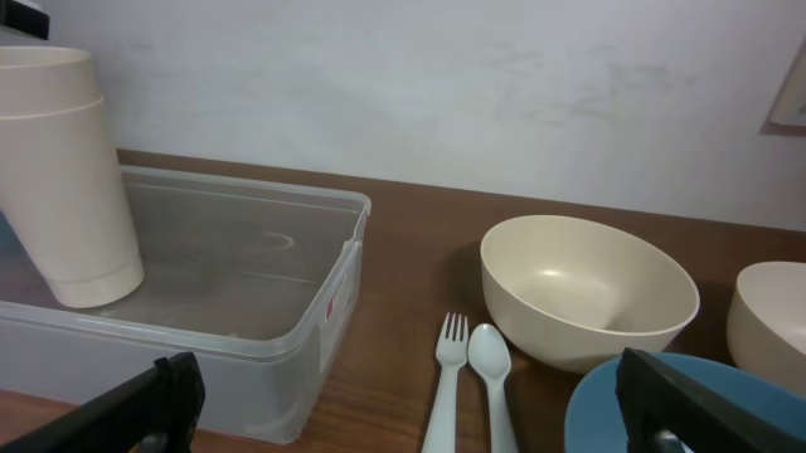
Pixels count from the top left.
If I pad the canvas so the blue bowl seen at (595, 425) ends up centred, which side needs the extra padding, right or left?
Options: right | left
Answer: right
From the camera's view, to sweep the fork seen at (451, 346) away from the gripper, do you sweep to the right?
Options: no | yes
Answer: yes
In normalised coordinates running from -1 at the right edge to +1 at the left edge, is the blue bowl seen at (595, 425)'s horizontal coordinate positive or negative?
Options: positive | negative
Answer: negative
